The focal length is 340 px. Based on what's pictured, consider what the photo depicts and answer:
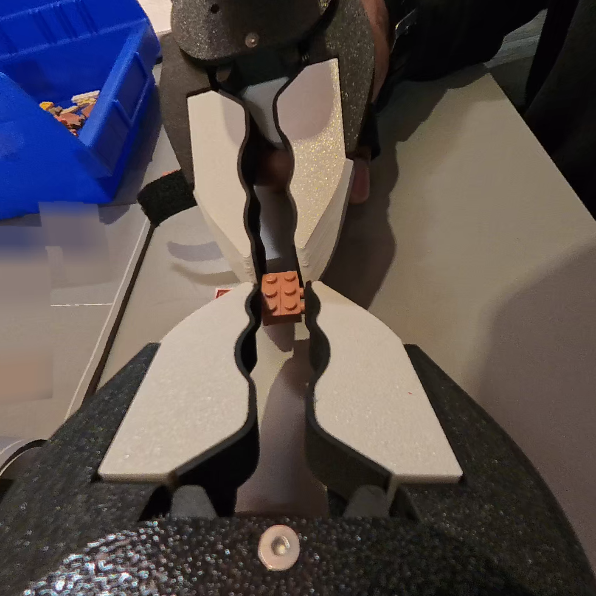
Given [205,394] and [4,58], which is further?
[4,58]

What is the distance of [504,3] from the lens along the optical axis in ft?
0.853

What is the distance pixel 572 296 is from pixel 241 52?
19.0cm

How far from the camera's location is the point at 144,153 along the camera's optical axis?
1.013ft

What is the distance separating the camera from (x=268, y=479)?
0.486 feet

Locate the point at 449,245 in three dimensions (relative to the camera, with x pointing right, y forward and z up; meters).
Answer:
(0.086, 0.202, 0.029)

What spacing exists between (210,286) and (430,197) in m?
0.151

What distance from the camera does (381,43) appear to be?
202 millimetres

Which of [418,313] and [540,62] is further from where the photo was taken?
[540,62]

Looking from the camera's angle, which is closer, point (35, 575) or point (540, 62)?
point (35, 575)

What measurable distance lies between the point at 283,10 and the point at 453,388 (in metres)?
0.156

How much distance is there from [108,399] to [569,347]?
0.188 metres

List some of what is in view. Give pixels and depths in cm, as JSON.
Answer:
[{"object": "table", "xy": [494, 260], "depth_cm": 19.3}]

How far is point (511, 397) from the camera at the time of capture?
153 millimetres

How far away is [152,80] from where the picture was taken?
36.1 cm

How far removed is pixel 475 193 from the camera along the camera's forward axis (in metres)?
0.221

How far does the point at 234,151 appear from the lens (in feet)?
0.489

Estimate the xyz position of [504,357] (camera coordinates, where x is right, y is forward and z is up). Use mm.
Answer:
(96, 163, -29)
